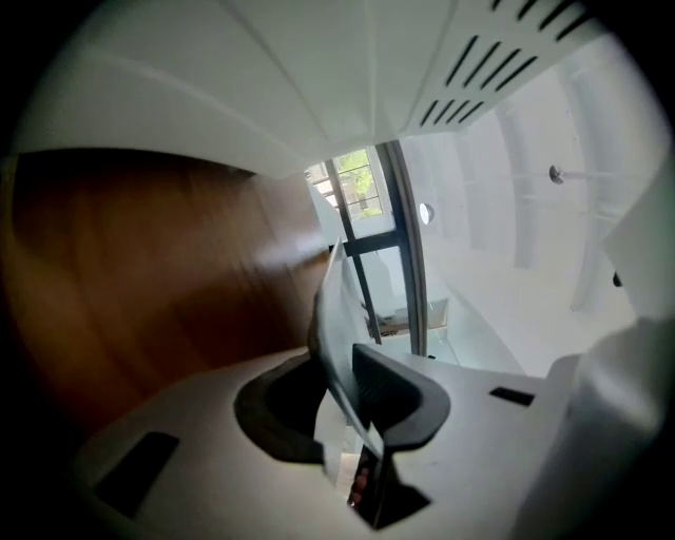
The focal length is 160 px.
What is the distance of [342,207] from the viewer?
535mm

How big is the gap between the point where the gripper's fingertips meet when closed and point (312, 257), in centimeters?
22.9

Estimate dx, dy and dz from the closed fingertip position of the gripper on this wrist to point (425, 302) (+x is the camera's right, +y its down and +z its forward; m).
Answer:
(0.350, 0.089, 0.483)

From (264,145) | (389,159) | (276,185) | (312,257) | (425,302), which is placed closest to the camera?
(264,145)

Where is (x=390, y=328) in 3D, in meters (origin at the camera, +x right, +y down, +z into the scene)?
(0.820, 0.950, 2.304)

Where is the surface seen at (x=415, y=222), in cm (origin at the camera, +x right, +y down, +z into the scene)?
(25.8, -15.1, 49.0)

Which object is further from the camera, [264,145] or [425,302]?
[425,302]

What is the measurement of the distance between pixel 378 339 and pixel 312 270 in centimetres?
59.6

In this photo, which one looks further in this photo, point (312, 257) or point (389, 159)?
point (389, 159)

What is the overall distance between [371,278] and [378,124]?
7.063 ft

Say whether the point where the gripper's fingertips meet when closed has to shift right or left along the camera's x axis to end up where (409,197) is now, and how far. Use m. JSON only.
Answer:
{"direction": "right", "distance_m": 0.225}

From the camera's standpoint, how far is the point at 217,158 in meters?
0.09

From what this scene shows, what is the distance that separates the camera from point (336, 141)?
129mm

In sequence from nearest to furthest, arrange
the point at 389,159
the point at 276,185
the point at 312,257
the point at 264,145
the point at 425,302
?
the point at 264,145, the point at 276,185, the point at 312,257, the point at 389,159, the point at 425,302

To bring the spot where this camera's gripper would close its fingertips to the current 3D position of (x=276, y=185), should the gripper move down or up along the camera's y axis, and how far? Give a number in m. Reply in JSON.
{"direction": "up", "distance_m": 0.185}

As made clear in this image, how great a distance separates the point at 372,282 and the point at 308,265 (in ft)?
6.61

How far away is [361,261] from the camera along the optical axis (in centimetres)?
59.7

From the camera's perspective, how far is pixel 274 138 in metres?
0.10

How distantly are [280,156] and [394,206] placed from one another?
0.45 meters

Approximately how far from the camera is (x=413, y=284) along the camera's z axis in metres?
0.58

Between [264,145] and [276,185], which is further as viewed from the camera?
[276,185]

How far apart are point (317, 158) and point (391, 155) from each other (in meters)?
0.40

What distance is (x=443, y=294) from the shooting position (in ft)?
10.58

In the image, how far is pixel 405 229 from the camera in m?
0.51

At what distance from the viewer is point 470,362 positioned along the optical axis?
2488mm

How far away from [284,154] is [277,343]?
188mm

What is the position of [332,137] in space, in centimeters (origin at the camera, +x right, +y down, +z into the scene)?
(-0.4, -11.5, 11.8)
